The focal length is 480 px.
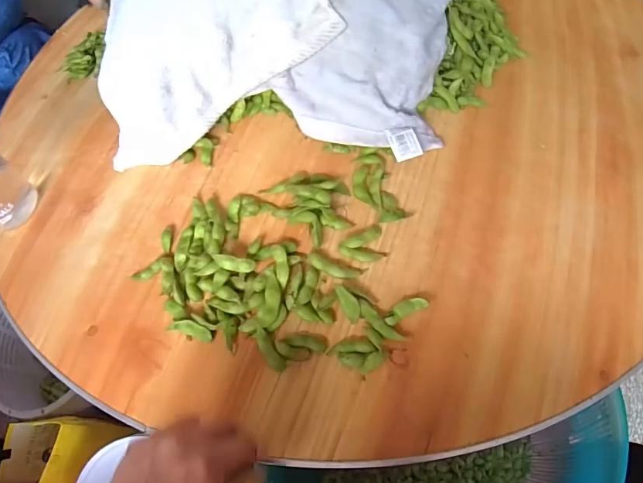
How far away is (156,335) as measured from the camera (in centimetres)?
41.9

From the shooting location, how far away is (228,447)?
28.3 centimetres

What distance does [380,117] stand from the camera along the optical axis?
18.81 inches

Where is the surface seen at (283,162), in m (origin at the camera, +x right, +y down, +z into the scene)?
(-0.040, -0.086, 0.510)

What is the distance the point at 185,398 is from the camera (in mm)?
384

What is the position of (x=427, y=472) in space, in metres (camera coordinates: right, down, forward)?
(0.138, 0.285, 0.538)

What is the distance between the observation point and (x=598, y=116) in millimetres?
491

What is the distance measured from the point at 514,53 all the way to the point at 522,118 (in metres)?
0.115

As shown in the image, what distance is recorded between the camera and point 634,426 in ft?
3.110

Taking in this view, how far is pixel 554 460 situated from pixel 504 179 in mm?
356

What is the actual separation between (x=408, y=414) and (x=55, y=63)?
80.8 centimetres

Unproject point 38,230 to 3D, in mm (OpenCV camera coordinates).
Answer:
(-346, -23, 513)

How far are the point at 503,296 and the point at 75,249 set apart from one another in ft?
1.469

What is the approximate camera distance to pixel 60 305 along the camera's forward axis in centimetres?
45.4

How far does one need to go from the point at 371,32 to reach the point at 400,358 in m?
0.320

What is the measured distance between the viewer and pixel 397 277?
41.7 centimetres

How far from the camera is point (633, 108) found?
19.33 inches
